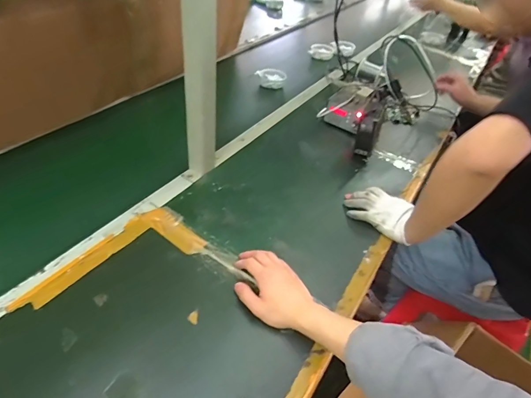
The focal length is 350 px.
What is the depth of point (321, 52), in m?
1.35
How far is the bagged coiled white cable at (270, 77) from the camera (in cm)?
113.3
